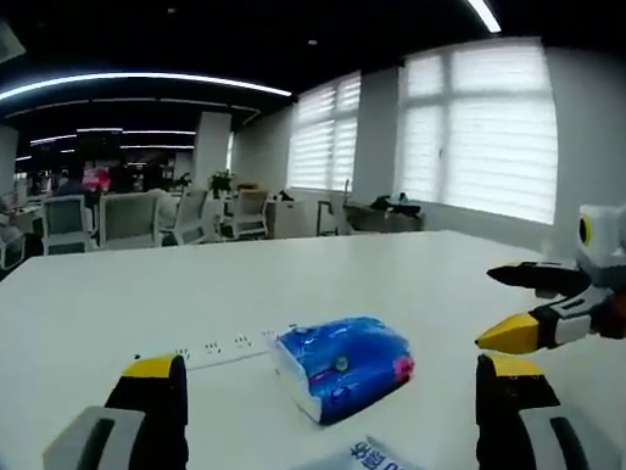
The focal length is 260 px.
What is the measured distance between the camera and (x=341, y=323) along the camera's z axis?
26.6cm

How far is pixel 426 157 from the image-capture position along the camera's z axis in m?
2.33

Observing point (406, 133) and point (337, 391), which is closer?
point (337, 391)

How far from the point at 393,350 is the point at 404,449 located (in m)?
0.12

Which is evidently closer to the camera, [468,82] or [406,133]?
[468,82]

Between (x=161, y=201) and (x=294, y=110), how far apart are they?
3734 mm

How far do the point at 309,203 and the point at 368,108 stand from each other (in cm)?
163.4

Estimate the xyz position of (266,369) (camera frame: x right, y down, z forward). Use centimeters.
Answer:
(-5.9, 15.9, 27.2)

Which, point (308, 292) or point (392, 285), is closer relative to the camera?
point (308, 292)

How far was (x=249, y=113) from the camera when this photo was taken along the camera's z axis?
5.69m

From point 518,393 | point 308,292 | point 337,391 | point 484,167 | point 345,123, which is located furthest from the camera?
point 345,123

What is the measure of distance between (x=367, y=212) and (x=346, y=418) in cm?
234.8

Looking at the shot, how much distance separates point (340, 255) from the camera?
2.738ft

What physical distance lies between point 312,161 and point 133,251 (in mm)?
3677

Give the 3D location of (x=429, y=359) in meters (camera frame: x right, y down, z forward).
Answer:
(0.154, 0.171, 0.292)

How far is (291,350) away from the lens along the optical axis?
0.23m

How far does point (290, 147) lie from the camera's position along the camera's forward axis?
15.358 ft

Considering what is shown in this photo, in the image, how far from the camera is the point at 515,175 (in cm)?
158.3

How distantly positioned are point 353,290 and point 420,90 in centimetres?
273.5

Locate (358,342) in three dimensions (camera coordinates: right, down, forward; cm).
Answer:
(4.6, 11.3, 24.8)

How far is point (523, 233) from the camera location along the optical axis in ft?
4.96

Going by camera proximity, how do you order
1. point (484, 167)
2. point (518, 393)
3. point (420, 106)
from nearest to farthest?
point (518, 393) → point (484, 167) → point (420, 106)

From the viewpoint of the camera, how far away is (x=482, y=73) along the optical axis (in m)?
1.72
